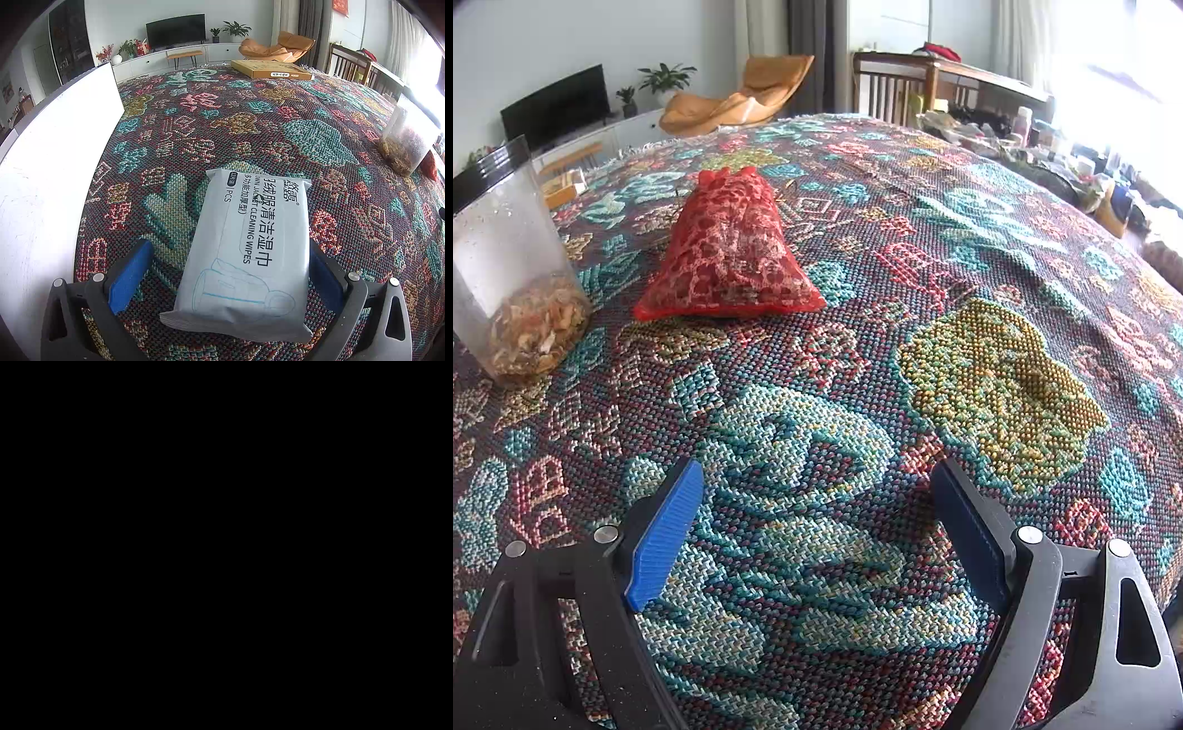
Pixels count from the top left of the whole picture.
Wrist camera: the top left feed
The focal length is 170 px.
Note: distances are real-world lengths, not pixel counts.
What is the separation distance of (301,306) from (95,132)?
24.9 cm

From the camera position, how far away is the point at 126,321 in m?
0.076

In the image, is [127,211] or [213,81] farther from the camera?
[213,81]

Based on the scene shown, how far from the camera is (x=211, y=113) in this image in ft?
0.700

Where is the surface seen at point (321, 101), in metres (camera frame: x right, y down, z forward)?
(0.186, -0.175, 0.260)

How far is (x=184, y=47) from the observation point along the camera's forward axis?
5.751ft

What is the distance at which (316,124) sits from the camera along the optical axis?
0.664ft

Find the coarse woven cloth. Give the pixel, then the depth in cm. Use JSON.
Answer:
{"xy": [250, 130], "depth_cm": 18.6}

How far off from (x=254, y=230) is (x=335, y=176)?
0.119 metres

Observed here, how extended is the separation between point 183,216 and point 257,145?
0.104 metres

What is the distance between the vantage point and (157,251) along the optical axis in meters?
0.108

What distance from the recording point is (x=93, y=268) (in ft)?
0.314

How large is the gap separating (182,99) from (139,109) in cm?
7.4

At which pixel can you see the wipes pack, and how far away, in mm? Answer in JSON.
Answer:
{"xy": [247, 255], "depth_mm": 80}

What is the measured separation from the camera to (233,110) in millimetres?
215

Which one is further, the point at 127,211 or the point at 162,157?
the point at 162,157

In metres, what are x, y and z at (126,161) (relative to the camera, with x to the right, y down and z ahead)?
(-0.106, -0.032, 0.161)

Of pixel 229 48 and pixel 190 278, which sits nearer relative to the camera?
pixel 190 278

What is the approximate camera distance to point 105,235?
11.3cm
